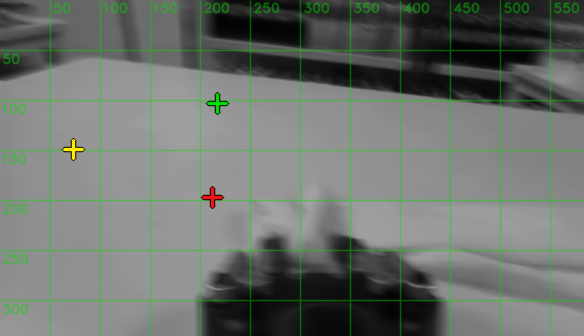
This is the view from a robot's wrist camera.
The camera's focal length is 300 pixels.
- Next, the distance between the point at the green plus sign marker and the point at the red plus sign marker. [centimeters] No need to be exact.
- around 24cm
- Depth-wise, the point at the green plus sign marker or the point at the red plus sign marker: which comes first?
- the point at the red plus sign marker
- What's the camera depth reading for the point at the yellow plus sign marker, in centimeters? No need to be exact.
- around 32cm
